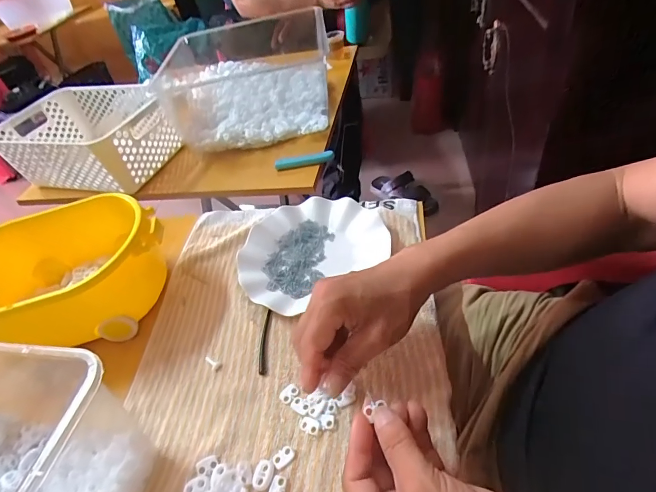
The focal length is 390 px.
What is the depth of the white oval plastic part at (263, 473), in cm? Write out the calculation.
Opposite edges: (268, 459), (257, 491)
Actual size ≈ 2.8 cm
Size in pixels = √((268 - 257)² + (491 - 459)²) = 34 px
Distance from the camera = focal length · actual size / size in pixels = 390 · 2.8 / 34 = 32.1 cm
